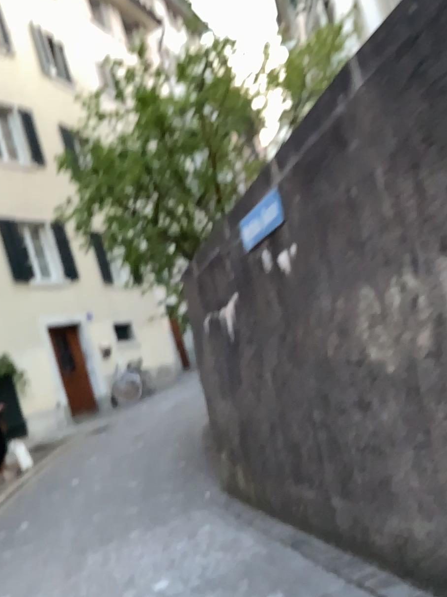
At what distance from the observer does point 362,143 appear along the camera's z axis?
3588 millimetres

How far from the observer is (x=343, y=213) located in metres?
3.90

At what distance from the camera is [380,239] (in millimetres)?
3569

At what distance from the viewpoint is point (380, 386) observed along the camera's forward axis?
12.5 feet

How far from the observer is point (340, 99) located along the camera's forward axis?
3.79 metres

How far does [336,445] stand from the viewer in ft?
14.6

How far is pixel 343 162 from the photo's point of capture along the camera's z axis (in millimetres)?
3811

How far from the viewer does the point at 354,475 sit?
13.9ft

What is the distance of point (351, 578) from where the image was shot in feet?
13.4
